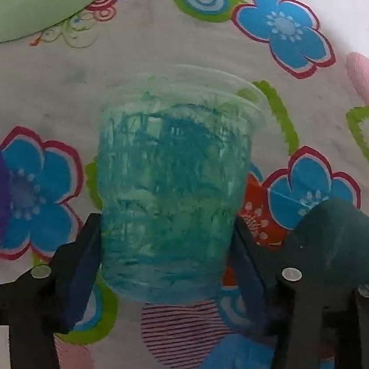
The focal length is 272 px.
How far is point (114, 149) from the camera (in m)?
0.096
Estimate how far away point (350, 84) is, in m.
0.172
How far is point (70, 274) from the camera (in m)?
0.076
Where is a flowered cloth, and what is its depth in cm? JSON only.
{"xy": [117, 54], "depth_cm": 16.9}
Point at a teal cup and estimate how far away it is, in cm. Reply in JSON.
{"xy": [174, 191], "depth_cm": 9.0}
